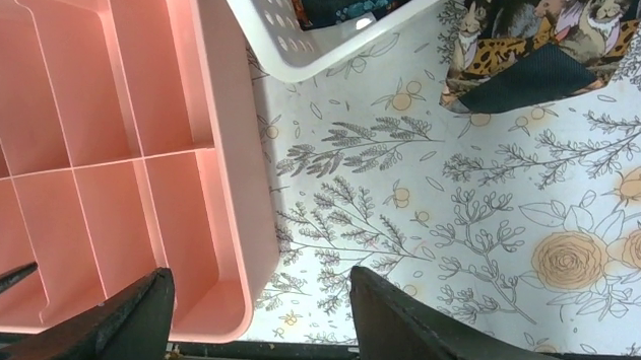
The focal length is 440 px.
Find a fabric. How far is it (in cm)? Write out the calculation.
Location: (571, 13)
Edges: (454, 43), (630, 43)
Span in the image = 630 - 454 = 176 px
Real span: about 7.9 cm
Distance = focal length * real span / span in the image = 440 * 7.9 / 176 = 19.8 cm
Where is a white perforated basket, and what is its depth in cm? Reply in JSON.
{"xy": [296, 53], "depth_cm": 23.6}
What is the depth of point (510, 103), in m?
0.230
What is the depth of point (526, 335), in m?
0.290
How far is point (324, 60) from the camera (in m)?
0.207
